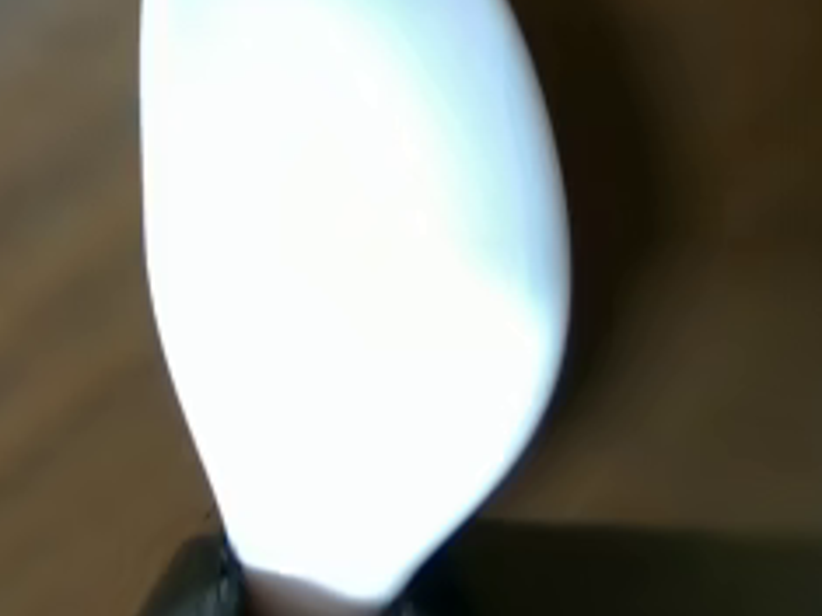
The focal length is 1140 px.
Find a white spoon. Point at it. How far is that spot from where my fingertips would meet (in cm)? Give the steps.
Where the fingertips would meet: at (278, 601), depth ≈ 9.5 cm
White spoon: at (344, 131), depth ≈ 8.4 cm
Ahead = object depth - fingertip depth = 8.4 - 9.5 = -1.1 cm
Right of the fingertips ≈ 0.5 cm
Down from the fingertips ≈ -3.9 cm
Total distance = √(ahead² + right² + down²) = √((-1.1)² + 0.5² + (-3.9)²) = 4.1 cm
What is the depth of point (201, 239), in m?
0.088
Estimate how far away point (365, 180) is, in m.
0.085
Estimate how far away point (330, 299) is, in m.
0.088
